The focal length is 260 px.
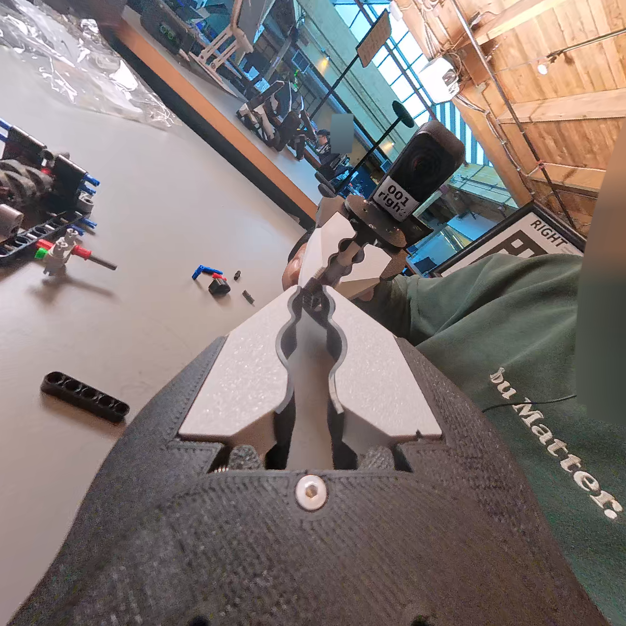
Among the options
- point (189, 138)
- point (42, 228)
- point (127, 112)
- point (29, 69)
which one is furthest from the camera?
point (189, 138)

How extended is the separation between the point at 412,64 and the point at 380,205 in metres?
6.457

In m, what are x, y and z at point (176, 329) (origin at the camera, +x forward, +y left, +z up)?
(0.202, 0.105, -0.012)

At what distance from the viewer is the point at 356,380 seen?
0.079 metres

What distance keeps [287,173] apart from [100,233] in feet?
1.752

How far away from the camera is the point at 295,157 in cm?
123.3

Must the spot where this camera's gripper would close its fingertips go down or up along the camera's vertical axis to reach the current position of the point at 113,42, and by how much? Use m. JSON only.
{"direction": "up", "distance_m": 0.497}

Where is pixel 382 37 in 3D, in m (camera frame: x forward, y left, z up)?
(2.323, -0.616, 2.435)

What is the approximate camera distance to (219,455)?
60mm

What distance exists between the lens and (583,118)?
3.192 m

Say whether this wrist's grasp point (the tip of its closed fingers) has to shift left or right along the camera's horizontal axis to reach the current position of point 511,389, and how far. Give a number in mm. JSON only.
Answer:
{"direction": "right", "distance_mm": 193}

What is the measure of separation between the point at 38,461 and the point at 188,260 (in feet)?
0.642

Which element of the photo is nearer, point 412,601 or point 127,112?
point 412,601

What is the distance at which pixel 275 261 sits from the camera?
419 mm

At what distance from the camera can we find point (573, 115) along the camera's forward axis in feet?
10.569

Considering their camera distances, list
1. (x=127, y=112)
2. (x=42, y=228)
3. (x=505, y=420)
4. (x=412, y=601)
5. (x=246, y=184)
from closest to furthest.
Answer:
(x=412, y=601), (x=42, y=228), (x=505, y=420), (x=127, y=112), (x=246, y=184)

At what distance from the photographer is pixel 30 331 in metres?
0.137

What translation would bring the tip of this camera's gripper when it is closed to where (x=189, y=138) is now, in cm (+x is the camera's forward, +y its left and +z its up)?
(36.0, 24.2, 32.6)

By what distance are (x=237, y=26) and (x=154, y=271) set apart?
1071 mm

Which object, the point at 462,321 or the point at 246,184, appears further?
the point at 246,184

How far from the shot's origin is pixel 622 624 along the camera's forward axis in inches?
5.90

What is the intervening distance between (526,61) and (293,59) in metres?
3.803

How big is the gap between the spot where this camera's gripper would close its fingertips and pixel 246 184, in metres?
0.534

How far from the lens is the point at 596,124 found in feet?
10.730

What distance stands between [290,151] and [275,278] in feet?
3.710

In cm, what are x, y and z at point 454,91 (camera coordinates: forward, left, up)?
(379.7, -204.3, 320.3)

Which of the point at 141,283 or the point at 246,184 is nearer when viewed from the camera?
the point at 141,283
